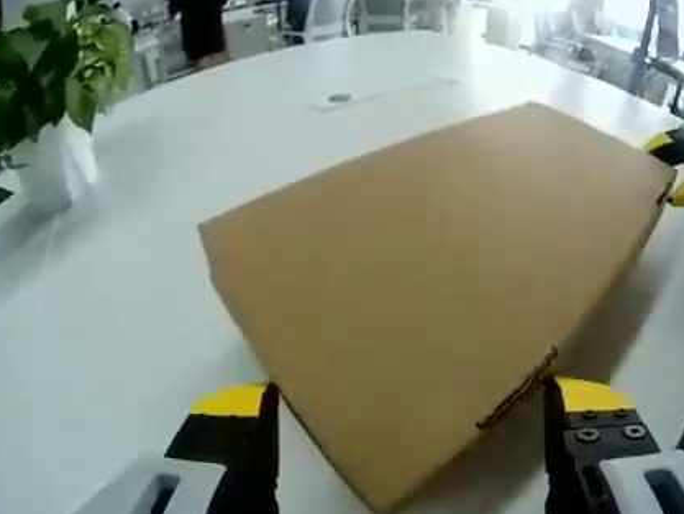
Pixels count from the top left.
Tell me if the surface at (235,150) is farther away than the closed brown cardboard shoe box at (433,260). yes
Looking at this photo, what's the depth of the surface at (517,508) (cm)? Around 12.8cm.
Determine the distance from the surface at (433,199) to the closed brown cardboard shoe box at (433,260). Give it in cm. Approximately 4.2cm.
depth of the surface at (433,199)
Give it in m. About 0.164m.
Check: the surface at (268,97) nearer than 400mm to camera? no
